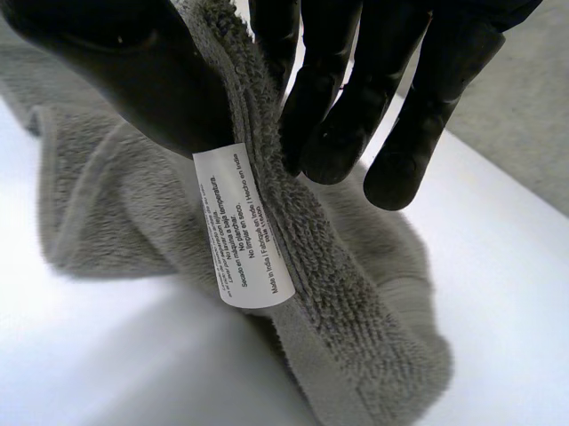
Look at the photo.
At what distance from the camera does the spot at pixel column 73, row 343 appear (centimeters)? No need to be exact. Leave out the unit. 16
how much further is the spot at pixel column 522, row 135 than the spot at pixel column 160, row 405 from the cam
[centimeters] No need to be exact. Leave out the unit. 41
closer to camera: the spot at pixel column 253, row 403 or the spot at pixel column 554, row 292? spot at pixel column 253, row 403
Tell me the distance between the camera and the spot at pixel column 75, row 404. [centimeters] No need to be exact. Leave out the unit. 15
Can you measure the spot at pixel column 73, row 343 to the spot at pixel column 160, row 405 (centimeters)? No need to be exact. Leave out the unit. 5
How far off is the spot at pixel column 65, row 320 from whoever took this picture (centimeters)? No need to be exact. Leave out the unit. 17
